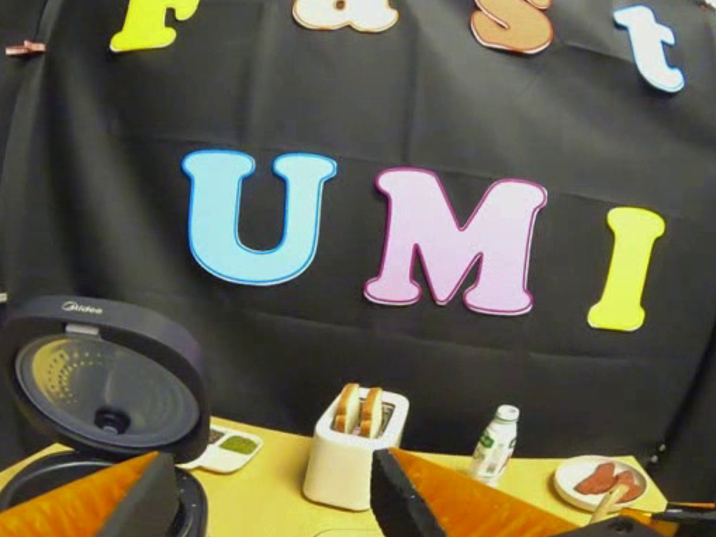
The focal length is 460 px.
Answer this for the image: the rice cooker near (184, 533) closer to the camera than the point at (425, 45)?
Answer: Yes.
Let me know the depth of the point at (659, 309). In inches, please. Digits only.
Answer: 35.8
Quick check: how far is the point at (560, 419) from the rice cooker near (184, 533)? In inches, please. Digits only.
Answer: 35.1
